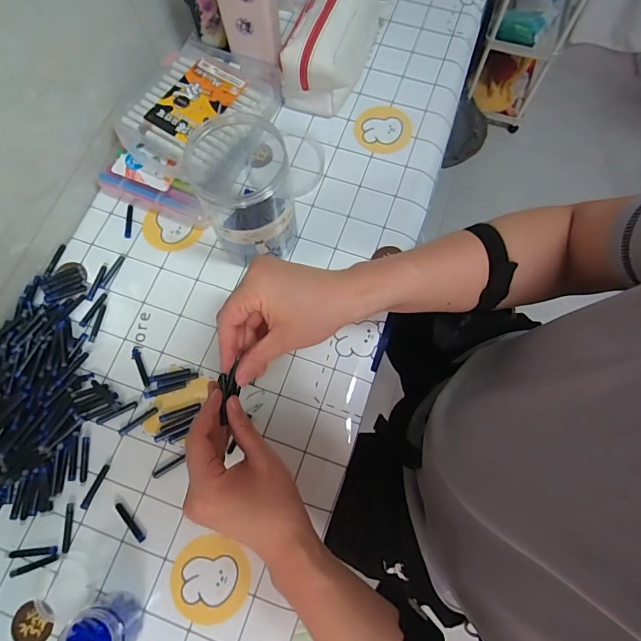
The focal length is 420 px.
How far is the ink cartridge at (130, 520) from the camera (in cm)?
42.9
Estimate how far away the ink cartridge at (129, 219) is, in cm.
53.9
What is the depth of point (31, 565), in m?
0.416
